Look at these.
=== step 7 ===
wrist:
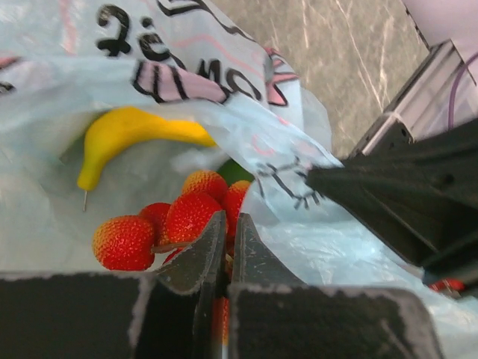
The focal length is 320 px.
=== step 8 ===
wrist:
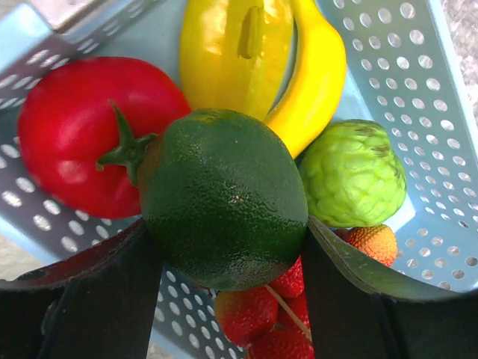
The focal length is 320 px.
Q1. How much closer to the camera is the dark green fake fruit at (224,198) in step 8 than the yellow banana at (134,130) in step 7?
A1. 164 mm

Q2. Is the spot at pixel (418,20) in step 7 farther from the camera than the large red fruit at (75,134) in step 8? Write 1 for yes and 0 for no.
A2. 1

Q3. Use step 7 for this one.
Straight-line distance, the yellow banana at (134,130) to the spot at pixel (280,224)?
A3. About 146 mm

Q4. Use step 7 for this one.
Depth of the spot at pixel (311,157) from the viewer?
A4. About 178 mm

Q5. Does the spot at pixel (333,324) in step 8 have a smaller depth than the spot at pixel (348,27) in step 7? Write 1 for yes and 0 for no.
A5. 1

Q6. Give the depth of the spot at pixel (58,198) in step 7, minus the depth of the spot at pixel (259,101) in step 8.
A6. 110 mm

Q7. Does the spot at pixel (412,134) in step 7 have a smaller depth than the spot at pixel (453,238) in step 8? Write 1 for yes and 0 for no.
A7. 0

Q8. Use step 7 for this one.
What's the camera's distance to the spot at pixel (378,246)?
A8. About 191 mm

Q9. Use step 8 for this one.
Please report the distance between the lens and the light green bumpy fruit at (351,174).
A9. About 188 mm

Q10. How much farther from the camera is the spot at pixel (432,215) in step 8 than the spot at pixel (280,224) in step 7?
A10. 83 mm

